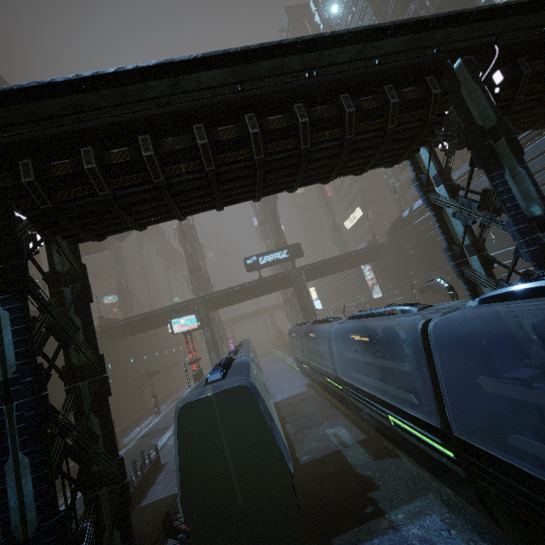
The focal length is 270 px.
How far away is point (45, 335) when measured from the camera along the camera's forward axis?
7574 millimetres

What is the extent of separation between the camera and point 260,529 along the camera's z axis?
6.71m

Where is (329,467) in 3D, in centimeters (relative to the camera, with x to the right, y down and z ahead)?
(265, 910, 1275)

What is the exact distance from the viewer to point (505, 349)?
5.54 metres

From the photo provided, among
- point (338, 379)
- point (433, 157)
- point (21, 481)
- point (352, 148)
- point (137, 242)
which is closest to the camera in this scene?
point (21, 481)

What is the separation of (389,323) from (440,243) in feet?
61.6

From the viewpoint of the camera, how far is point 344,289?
57.7 m

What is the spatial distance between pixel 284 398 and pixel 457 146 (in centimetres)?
2388

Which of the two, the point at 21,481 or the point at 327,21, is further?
the point at 327,21

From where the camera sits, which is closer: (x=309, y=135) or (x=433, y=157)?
(x=309, y=135)

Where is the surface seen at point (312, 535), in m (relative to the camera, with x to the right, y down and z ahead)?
(1.33, 8.85, 9.18)

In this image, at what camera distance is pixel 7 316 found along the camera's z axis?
5.95m

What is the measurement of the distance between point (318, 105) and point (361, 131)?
4.76ft

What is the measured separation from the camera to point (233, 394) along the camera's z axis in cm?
731

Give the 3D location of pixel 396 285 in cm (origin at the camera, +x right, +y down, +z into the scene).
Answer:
(1738, 185, 3822)

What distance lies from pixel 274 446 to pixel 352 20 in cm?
6190

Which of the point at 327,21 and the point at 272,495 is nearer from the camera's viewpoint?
the point at 272,495

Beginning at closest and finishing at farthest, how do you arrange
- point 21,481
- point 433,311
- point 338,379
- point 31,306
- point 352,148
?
1. point 21,481
2. point 352,148
3. point 338,379
4. point 433,311
5. point 31,306

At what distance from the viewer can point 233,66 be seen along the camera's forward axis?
21.7 feet

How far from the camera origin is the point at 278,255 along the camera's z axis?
3506cm

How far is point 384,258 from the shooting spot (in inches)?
1543

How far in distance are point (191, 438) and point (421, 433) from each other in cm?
649

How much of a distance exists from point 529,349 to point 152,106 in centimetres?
1396
